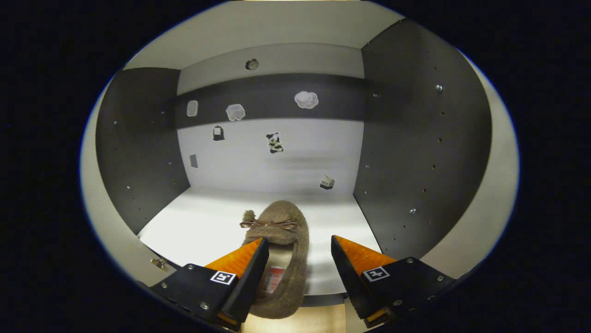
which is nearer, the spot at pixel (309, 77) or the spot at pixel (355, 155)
The spot at pixel (309, 77)
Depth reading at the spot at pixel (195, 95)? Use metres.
0.287 m
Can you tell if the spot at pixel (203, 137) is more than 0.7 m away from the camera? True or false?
False
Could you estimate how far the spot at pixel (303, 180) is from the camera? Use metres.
0.383 m
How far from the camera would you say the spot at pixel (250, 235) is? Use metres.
0.154 m
